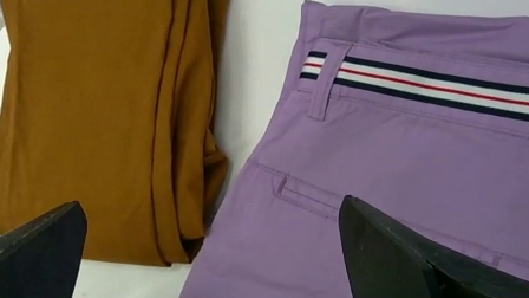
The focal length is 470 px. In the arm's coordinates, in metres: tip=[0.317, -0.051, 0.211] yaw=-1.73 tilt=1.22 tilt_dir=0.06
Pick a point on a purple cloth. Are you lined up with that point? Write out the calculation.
Purple cloth: pixel (497, 181)
Going straight down, the gripper lands at: (357, 245)
Offset right in the picture ≈ 0.080 m
Offset up in the picture ≈ 0.030 m
Picture right, in the arm's axes = (cos(yaw), sin(yaw)) = (cos(-1.73), sin(-1.73)) = (-0.159, -0.987)
Picture up, in the arm's axes = (-sin(yaw), cos(yaw)) = (0.987, -0.159)
Move = offset right × picture right + offset up × picture up = 0.080 × (-0.159, -0.987) + 0.030 × (0.987, -0.159) = (0.017, -0.084) m
Target = tip + move = (0.317, -0.051) + (0.017, -0.084) = (0.334, -0.135) m
Length of the move = √(0.017² + (-0.084)²) = 0.086 m
Lined up (within 0.02 m)? 0.086 ≥ 0.02, so no
